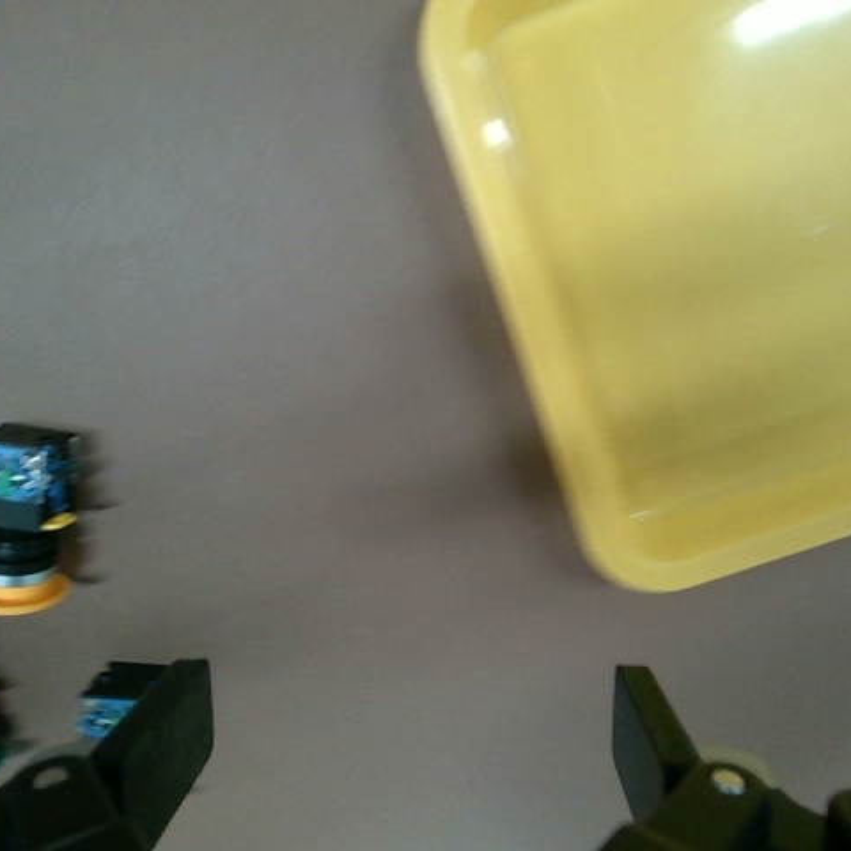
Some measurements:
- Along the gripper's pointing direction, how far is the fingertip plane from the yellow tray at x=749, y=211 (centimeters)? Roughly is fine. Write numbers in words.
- Fourteen centimetres
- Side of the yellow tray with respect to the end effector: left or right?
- Right
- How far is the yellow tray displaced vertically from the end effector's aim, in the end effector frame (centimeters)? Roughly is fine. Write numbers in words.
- Fourteen centimetres up
